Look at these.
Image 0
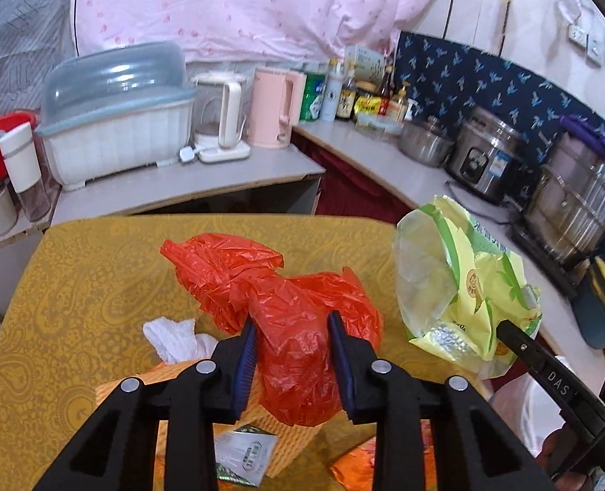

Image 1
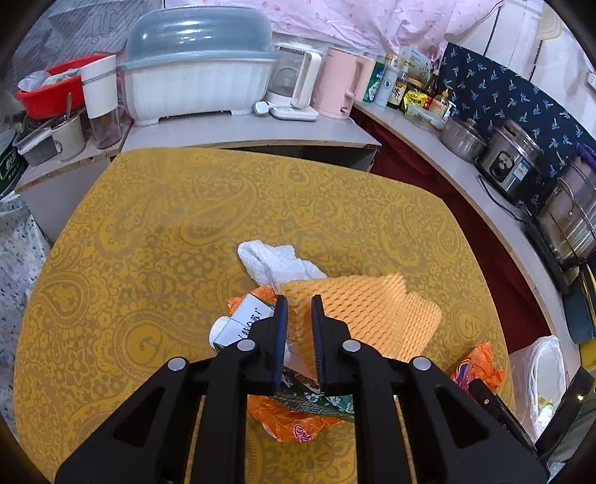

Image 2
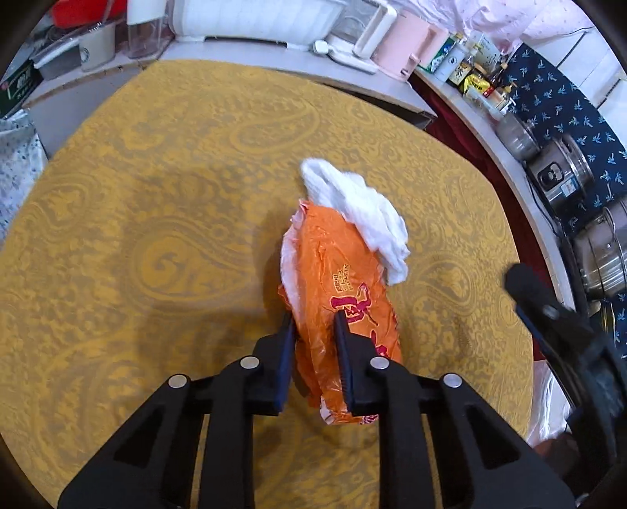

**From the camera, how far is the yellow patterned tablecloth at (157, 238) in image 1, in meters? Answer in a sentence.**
The distance between the lens and the yellow patterned tablecloth at (157, 238) in image 1 is 0.228 m.

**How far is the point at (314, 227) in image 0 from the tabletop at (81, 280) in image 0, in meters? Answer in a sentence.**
The tabletop at (81, 280) in image 0 lies at a distance from the point at (314, 227) in image 0 of about 0.383 m.

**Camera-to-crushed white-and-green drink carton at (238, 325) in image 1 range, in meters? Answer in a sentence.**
Seen from the camera, the crushed white-and-green drink carton at (238, 325) in image 1 lies at a depth of 0.129 m.

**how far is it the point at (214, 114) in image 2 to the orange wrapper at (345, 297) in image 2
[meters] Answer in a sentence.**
The distance separating the point at (214, 114) in image 2 and the orange wrapper at (345, 297) in image 2 is roughly 0.224 m.

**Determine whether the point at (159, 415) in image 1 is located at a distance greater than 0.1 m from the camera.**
no

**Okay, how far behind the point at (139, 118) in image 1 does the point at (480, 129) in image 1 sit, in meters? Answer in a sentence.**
From the viewpoint, the point at (480, 129) in image 1 is farther than the point at (139, 118) in image 1 by approximately 0.354 m.

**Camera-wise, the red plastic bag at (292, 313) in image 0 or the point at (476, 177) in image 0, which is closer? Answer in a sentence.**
From the camera's viewpoint, the closer of the red plastic bag at (292, 313) in image 0 and the point at (476, 177) in image 0 is the red plastic bag at (292, 313) in image 0.

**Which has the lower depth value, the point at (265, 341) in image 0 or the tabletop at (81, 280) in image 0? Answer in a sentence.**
The point at (265, 341) in image 0 and the tabletop at (81, 280) in image 0 differ in depth, and the closer of them is the point at (265, 341) in image 0.

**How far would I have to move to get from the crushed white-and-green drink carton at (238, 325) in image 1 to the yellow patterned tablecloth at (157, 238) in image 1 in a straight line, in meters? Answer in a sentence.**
The distance separating the crushed white-and-green drink carton at (238, 325) in image 1 and the yellow patterned tablecloth at (157, 238) in image 1 is roughly 0.170 m.

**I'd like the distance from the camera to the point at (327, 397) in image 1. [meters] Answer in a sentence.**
The point at (327, 397) in image 1 has a depth from the camera of 0.111 m.

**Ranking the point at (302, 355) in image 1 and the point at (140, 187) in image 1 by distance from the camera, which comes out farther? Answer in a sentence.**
Of the point at (302, 355) in image 1 and the point at (140, 187) in image 1, the one farther from the camera is the point at (140, 187) in image 1.

